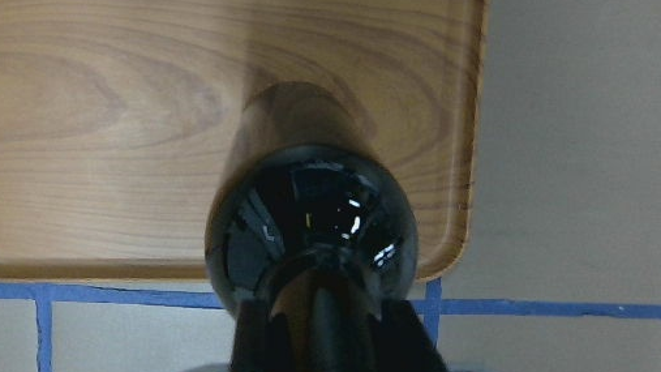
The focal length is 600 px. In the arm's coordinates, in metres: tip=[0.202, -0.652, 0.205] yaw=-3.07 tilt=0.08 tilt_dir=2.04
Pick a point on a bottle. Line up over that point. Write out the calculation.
Bottle: pixel (314, 230)
Where the gripper would land: (289, 157)
Error right in the image ≈ 0.000 m
Error up in the image ≈ 0.021 m, after correcting for the viewing angle (in raw pixels, the point is below the landing spot)
Image right, in the arm's axes = (cos(yaw), sin(yaw)) = (cos(-3.07), sin(-3.07)) = (-0.997, -0.072)
Image up, in the arm's axes = (-sin(yaw), cos(yaw)) = (0.072, -0.997)
Move = error right · image right + error up · image up = 0.000 · (-0.997, -0.072) + 0.021 · (0.072, -0.997) = (0.002, -0.021) m
Goal = tip + move = (0.202, -0.652) + (0.002, -0.021) = (0.204, -0.673) m
Length of the move = √(0.002² + (-0.021)²) = 0.021 m
Lined up to begin with (within 0.02 m)? 0.021 ≥ 0.02, so no
